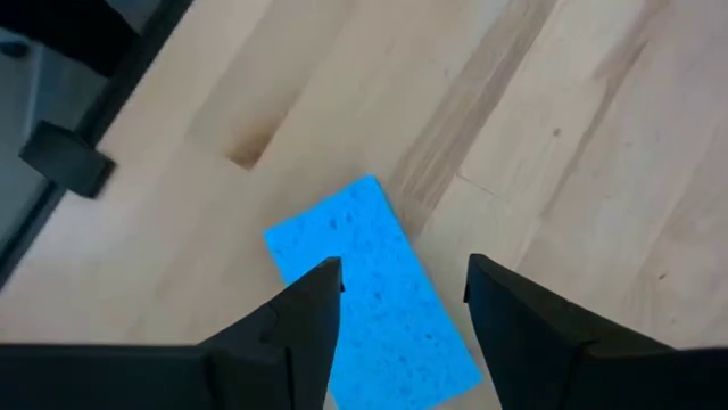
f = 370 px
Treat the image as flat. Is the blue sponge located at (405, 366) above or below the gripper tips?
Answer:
below
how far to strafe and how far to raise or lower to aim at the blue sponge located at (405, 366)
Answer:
right: 0.6 cm and down: 6.1 cm
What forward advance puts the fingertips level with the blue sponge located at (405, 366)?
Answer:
~2.5 cm
